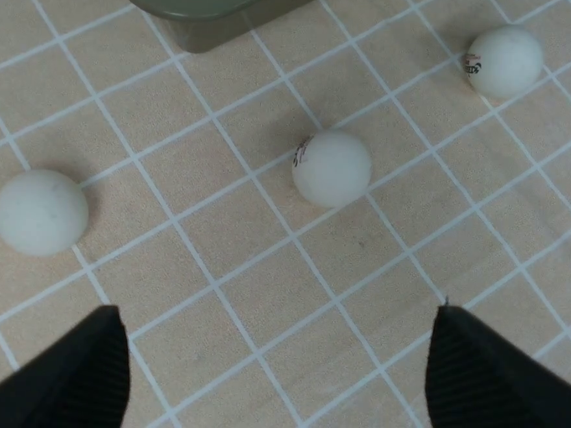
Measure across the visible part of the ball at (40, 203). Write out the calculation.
Physical size ≈ 3.8 cm
Edges: (40, 170), (40, 256)
Size in the image = 256 - 170 = 86 px
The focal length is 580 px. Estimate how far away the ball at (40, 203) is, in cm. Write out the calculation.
Depth = focal length × physical size / size in the image = 580 × 3.8 / 86 = 25.6 cm
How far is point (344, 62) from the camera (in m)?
0.337
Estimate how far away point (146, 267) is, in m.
0.288
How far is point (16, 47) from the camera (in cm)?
31.3
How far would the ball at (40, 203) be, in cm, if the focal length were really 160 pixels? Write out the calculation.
Depth = focal length × physical size / size in the image = 160 × 3.8 / 86 = 7.1 cm
